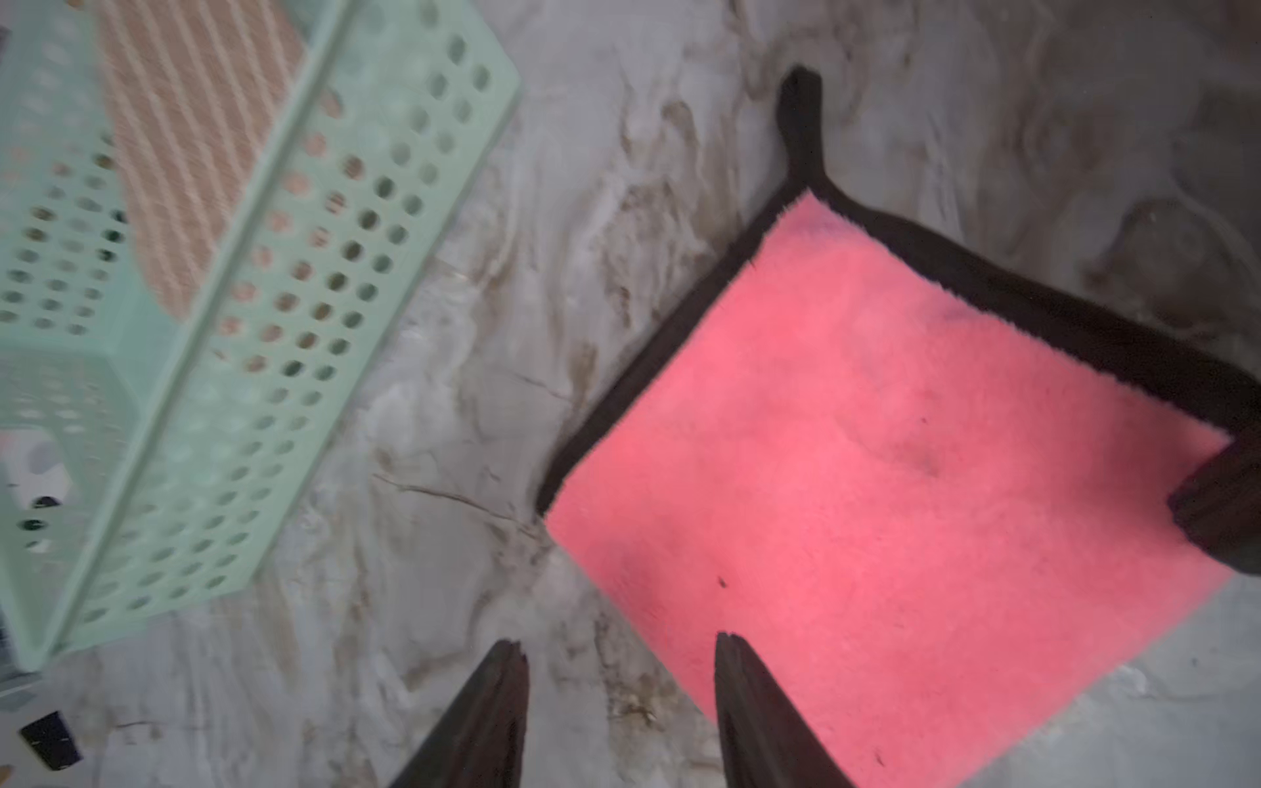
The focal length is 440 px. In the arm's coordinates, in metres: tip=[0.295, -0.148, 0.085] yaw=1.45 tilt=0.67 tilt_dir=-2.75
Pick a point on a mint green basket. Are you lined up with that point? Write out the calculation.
Mint green basket: pixel (286, 328)
Spot straight below the gripper: (696, 568)
Error right in the picture ~ -0.156 m
Error up in the picture ~ 0.087 m
Picture right, in the arm's axes = (cos(yaw), sin(yaw)) = (cos(1.45), sin(1.45)) = (0.121, 0.993)
Picture up, in the arm's axes = (-sin(yaw), cos(yaw)) = (-0.993, 0.121)
Move = error right * picture right + error up * picture up = -0.156 * (0.121, 0.993) + 0.087 * (-0.993, 0.121) = (-0.105, -0.144) m
Goal = tip + move = (0.295, -0.148) + (-0.105, -0.144) = (0.190, -0.292) m
Length of the move = sqrt((-0.105)**2 + (-0.144)**2) = 0.178 m
Lined up (within 0.02 m)? 0.178 >= 0.02, so no
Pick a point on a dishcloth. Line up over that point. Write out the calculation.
Dishcloth: pixel (886, 477)
Spot straight below the gripper: (696, 568)
Error right in the picture ~ 0.062 m
Error up in the picture ~ 0.032 m
Picture right, in the arm's axes = (cos(yaw), sin(yaw)) = (cos(1.45), sin(1.45)) = (0.121, 0.993)
Picture up, in the arm's axes = (-sin(yaw), cos(yaw)) = (-0.993, 0.121)
Move = error right * picture right + error up * picture up = 0.062 * (0.121, 0.993) + 0.032 * (-0.993, 0.121) = (-0.024, 0.065) m
Goal = tip + move = (0.295, -0.148) + (-0.024, 0.065) = (0.271, -0.083) m
Length of the move = sqrt((-0.024)**2 + 0.065**2) = 0.069 m
Already lined up (within 0.02 m)? 0.069 >= 0.02, so no
